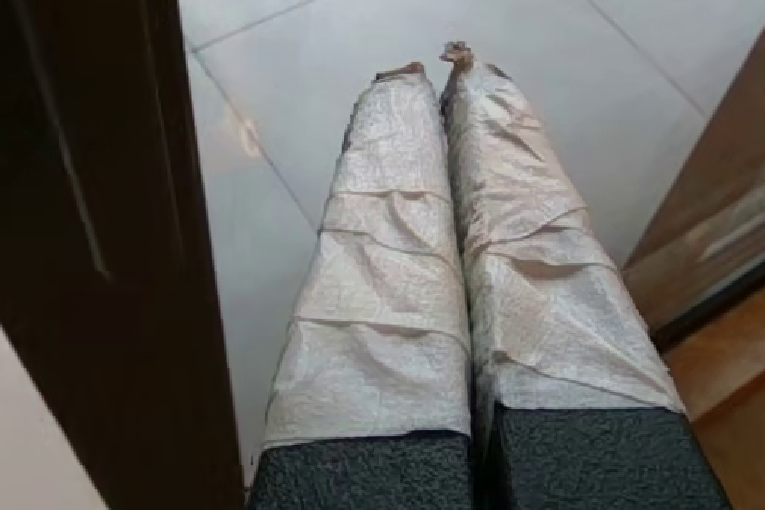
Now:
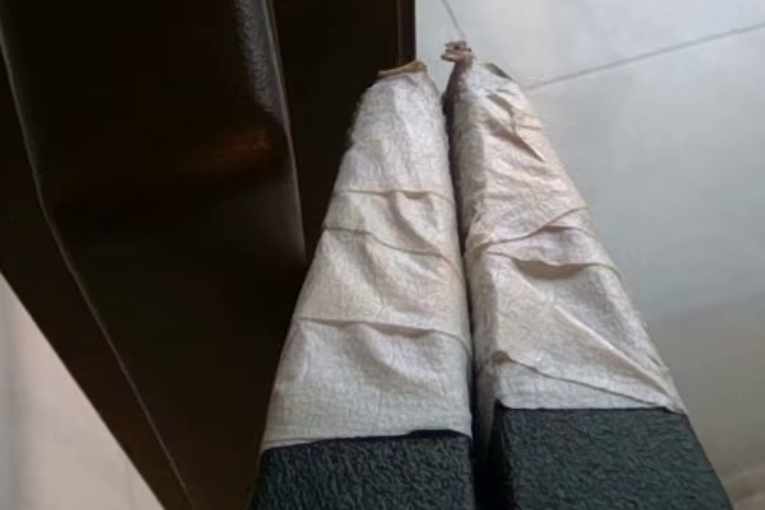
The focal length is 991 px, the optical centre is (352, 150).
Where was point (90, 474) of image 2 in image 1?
out of view
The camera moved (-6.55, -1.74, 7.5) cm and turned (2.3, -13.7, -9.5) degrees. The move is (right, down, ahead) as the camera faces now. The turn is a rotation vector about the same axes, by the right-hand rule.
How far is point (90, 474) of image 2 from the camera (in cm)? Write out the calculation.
Same point in image 1: out of view, so can't triangulate
Estimated depth ≈ 117.9 cm
